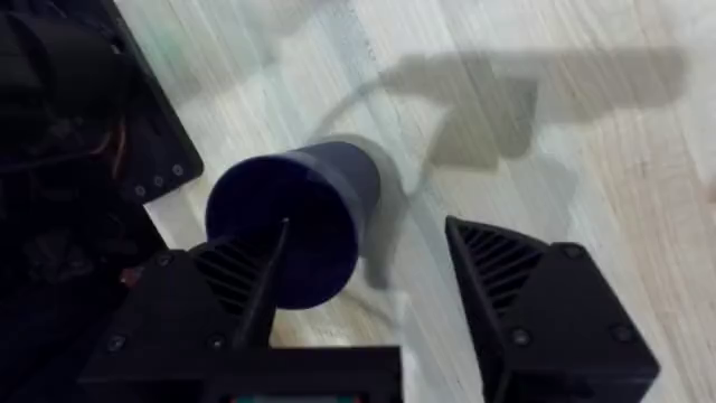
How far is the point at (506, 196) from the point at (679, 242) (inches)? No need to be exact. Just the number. 4
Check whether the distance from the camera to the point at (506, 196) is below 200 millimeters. nope
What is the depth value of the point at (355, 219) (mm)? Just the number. 181
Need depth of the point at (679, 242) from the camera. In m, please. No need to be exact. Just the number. 0.24
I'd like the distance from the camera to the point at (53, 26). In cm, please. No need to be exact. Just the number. 25
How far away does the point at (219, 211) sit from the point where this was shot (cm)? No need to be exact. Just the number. 20
